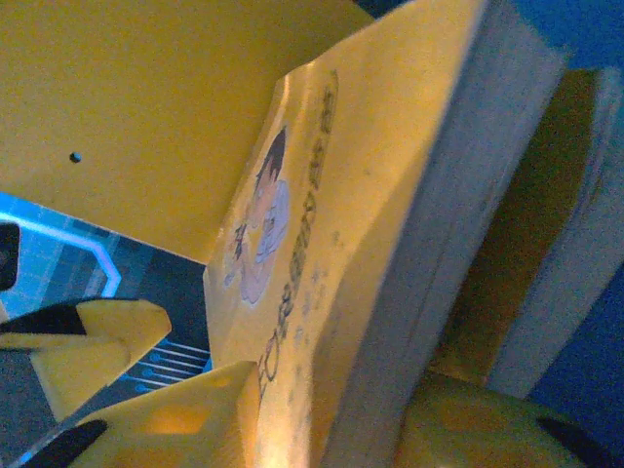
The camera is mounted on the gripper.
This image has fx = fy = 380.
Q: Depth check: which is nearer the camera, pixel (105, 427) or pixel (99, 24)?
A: pixel (105, 427)
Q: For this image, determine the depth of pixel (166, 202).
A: 24.9cm
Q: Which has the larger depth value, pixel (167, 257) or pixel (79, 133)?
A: pixel (167, 257)
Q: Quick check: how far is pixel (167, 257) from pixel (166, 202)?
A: 44.0cm
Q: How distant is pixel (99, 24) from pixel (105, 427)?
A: 22.3cm
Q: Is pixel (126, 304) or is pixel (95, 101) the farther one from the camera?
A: pixel (126, 304)
